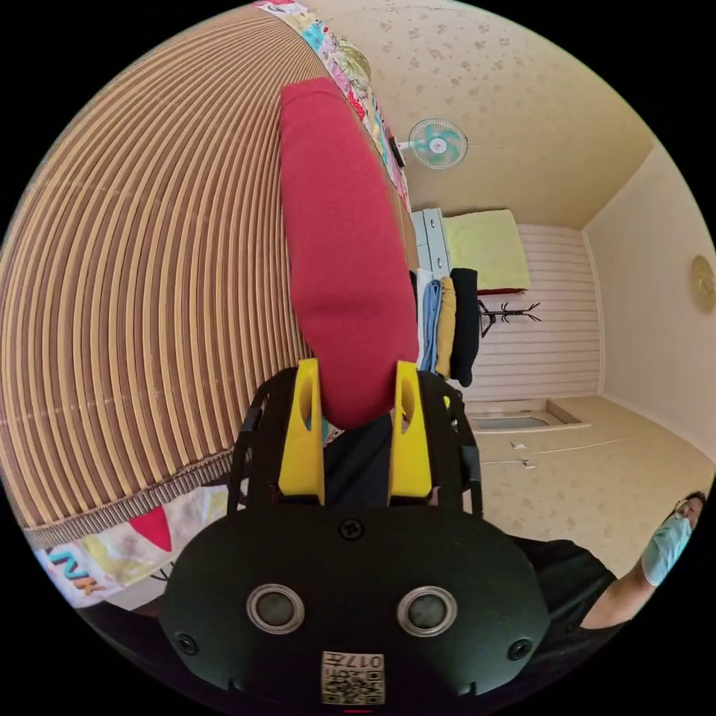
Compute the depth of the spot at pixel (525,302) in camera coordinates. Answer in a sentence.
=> Seen from the camera, the spot at pixel (525,302) lies at a depth of 2.28 m.
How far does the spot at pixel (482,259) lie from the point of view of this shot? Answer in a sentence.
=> In camera coordinates, the spot at pixel (482,259) has a depth of 2.20 m.
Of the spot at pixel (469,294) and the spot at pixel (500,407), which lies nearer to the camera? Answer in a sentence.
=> Of the two, the spot at pixel (469,294) and the spot at pixel (500,407), the one nearest the camera is the spot at pixel (469,294).
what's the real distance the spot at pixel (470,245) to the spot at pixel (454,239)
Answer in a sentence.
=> The real-world distance between the spot at pixel (470,245) and the spot at pixel (454,239) is approximately 0.22 m.
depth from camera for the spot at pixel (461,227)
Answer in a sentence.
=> The camera's distance to the spot at pixel (461,227) comes out to 2.20 m.
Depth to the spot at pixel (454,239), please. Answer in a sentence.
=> The camera is separated from the spot at pixel (454,239) by 2.26 m.
